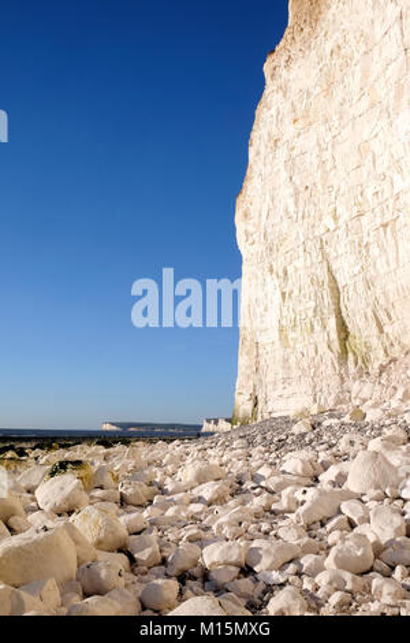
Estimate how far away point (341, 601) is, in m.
2.861
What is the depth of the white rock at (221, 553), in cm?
350.8
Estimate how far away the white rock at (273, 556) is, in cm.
346.9
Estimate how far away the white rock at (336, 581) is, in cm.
303.7
